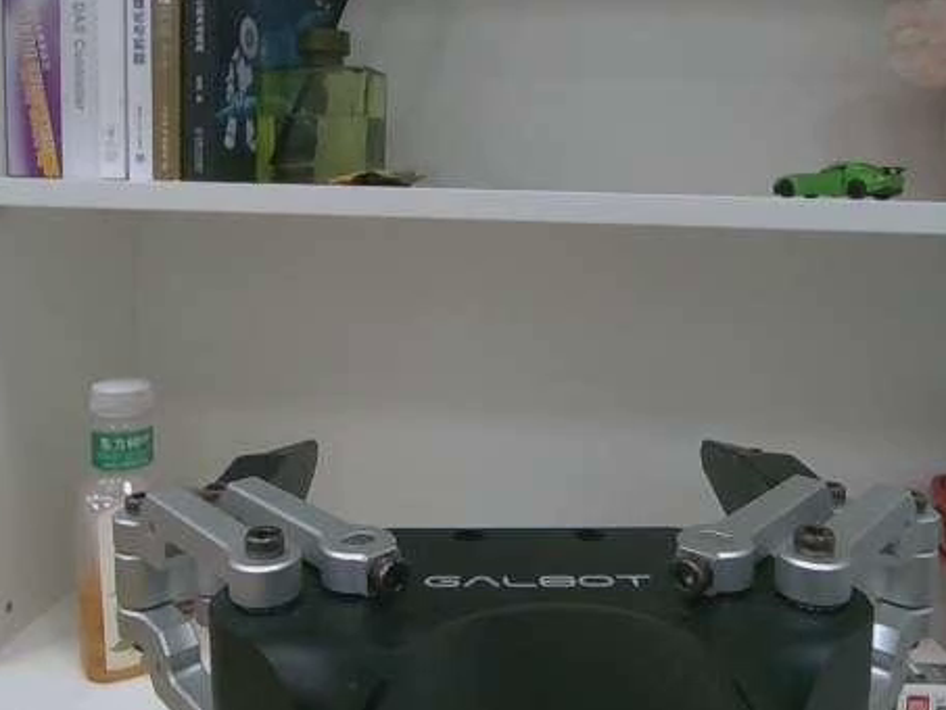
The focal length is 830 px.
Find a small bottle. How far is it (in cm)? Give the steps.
Pixel: (120, 401)
Opposite edges: (104, 682), (121, 379)
Apparent size = √((121 - 104)² + (682 - 379)²) = 303 px
Real size ≈ 20.7 cm
Distance = focal length · real size / apparent size = 830 · 20.7 / 303 = 56.7 cm
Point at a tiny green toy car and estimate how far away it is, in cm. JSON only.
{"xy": [844, 178], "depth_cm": 52.7}
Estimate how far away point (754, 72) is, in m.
0.694
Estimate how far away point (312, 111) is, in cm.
61.2
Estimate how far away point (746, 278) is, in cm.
71.1
